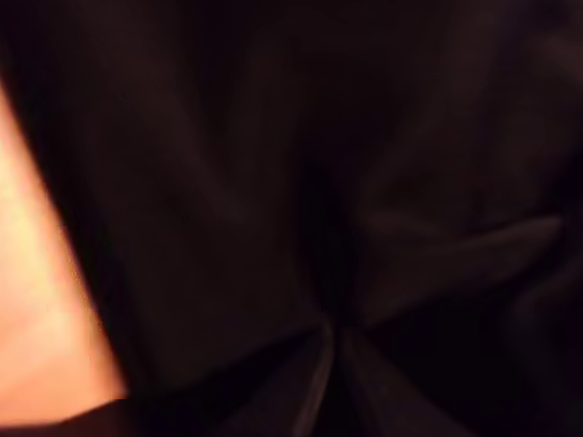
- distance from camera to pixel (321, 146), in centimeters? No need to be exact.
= 16
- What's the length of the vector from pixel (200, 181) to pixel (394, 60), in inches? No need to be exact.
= 3
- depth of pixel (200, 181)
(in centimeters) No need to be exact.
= 14
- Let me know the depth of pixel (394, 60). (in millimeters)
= 167
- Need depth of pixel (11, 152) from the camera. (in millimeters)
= 109
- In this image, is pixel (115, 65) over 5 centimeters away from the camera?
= Yes.
